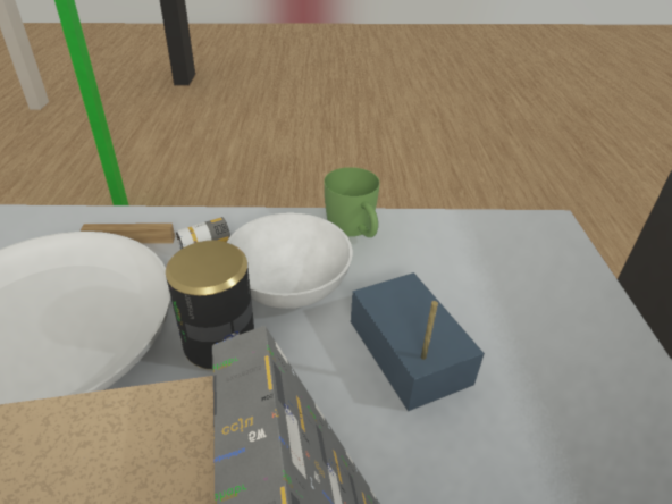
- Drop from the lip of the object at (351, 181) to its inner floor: 0.062 meters
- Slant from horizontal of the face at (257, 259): 42 degrees
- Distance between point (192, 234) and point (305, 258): 0.143 meters
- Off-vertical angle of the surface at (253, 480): 70 degrees
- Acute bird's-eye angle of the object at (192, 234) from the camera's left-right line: 31 degrees
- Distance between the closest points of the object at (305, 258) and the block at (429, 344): 0.020 meters
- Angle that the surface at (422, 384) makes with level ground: 90 degrees
